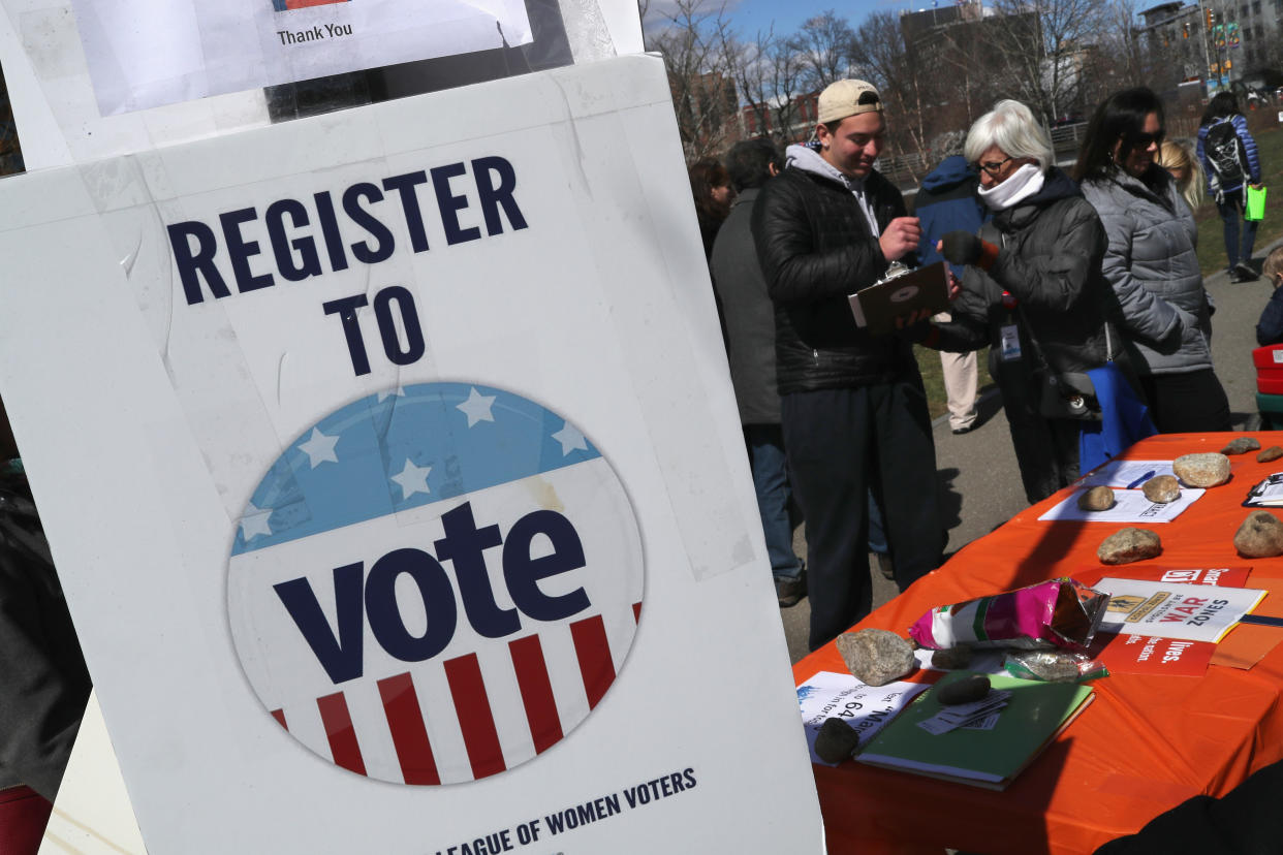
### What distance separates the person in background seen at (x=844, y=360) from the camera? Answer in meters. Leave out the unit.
4.717

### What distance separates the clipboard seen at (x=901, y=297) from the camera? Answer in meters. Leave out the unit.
4.482

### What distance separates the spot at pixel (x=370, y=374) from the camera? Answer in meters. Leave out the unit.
2.103

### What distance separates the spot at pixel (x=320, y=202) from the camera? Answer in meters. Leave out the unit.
2.088

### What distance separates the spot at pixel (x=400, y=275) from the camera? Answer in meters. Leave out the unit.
2.104

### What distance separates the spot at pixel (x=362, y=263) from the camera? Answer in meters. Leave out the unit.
2.099

